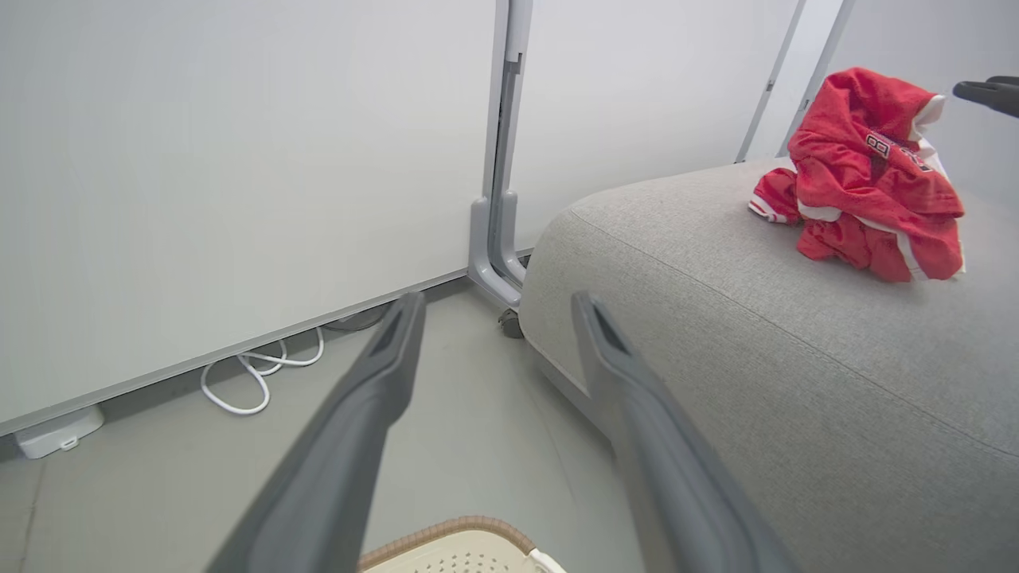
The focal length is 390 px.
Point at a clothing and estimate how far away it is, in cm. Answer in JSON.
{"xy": [868, 193], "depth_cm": 35.2}
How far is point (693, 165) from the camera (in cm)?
127.4
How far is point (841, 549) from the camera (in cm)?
31.1
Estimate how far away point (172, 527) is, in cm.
45.4
